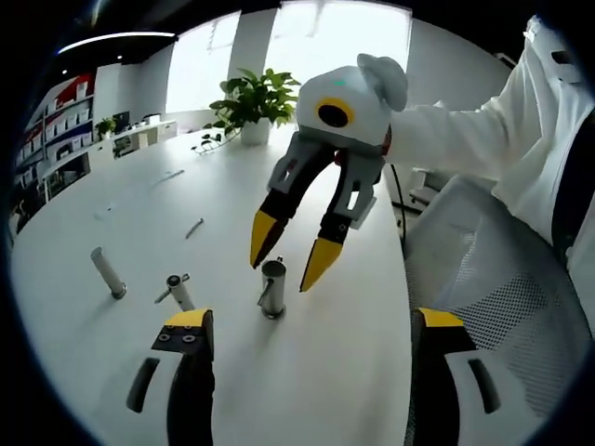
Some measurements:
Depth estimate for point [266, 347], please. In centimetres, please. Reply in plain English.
That's 15.1 centimetres.
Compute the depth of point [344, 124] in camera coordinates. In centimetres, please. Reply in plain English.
12.7 centimetres, roughly.
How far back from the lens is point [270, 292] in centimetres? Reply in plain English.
Roughly 15.5 centimetres.
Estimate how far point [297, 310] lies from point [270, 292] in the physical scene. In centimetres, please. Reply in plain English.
Straight line: 5.3 centimetres.
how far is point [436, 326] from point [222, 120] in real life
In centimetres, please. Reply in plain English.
About 82.9 centimetres, straight-line.
